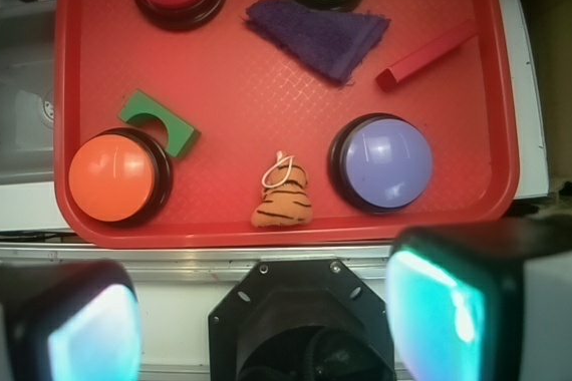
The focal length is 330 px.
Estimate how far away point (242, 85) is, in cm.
30.5
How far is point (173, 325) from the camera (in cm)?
28.7
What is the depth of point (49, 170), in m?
0.299
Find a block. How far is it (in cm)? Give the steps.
Position in the image: (426, 58)
Edges: (380, 85), (474, 23)
Size in the image = √((474 - 380)² + (85 - 23)²) = 113 px
Physical size ≈ 10.5 cm
Distance = focal length · physical size / size in the image = 330 · 10.5 / 113 = 30.7 cm
